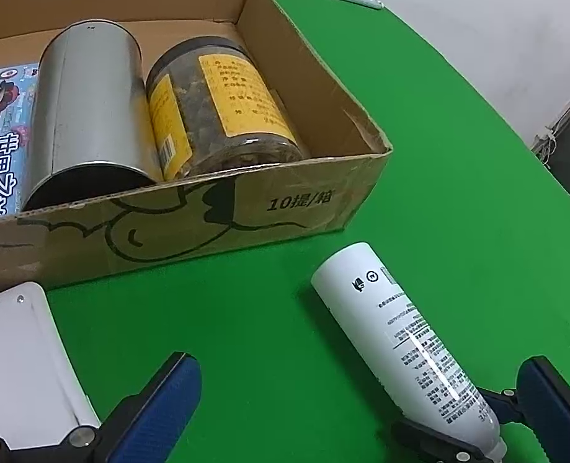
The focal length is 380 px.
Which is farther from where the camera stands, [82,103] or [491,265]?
[491,265]

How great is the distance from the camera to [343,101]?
26.1 centimetres

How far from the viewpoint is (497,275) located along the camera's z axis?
11.69 inches

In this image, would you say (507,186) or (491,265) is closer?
(491,265)

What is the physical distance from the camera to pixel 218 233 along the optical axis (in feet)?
0.70

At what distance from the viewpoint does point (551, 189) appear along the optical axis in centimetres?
45.1

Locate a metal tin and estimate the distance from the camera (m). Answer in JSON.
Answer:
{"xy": [85, 112], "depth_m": 0.160}

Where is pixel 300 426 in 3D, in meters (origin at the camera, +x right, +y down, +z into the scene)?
(0.005, 0.101, 0.180)

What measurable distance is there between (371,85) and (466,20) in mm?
903

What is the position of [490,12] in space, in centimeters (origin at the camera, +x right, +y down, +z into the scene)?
(65.6, -76.1, 99.9)

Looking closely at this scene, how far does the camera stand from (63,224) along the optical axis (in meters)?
0.15

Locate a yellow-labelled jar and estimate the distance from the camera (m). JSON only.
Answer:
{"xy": [221, 106], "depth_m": 0.186}

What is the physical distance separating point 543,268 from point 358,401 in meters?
0.27

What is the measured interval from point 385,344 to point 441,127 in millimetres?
349

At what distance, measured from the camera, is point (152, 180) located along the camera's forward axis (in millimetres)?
166

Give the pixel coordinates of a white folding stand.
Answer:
[23,366]

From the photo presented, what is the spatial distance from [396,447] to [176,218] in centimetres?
17.1

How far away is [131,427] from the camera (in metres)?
0.08

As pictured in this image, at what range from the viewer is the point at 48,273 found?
0.563 ft

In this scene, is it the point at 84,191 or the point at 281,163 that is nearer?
the point at 84,191
